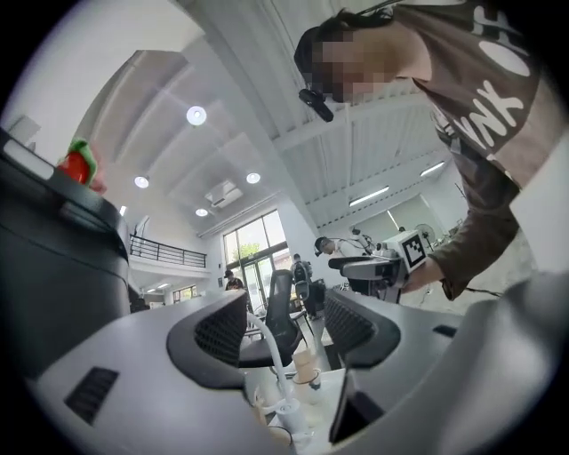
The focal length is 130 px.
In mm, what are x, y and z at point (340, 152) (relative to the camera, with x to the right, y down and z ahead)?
(954, -1300, 2101)

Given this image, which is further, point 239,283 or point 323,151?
point 239,283

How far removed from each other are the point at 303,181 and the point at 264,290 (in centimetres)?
462.2

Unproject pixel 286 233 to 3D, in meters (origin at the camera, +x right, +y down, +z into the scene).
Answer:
(0.034, 0.304, 5.537)

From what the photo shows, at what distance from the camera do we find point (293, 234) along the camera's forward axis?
5413 mm

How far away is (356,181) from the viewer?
9.837ft

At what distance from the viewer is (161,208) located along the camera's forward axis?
5041 mm

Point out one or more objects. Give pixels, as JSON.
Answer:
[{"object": "faucet", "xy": [276, 356]}, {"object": "cup", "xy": [309, 384]}]

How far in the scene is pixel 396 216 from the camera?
4.298 meters

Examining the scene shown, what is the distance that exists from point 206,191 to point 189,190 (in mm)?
826

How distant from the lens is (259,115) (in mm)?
1292

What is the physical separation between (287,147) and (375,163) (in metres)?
2.231

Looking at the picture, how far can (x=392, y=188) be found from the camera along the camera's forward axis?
151.64 inches

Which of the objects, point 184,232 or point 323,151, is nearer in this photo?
point 323,151

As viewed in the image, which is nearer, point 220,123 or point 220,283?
point 220,123

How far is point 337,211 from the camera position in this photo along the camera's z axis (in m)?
4.210

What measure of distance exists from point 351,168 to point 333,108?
4.613 ft

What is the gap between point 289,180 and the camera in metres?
2.094
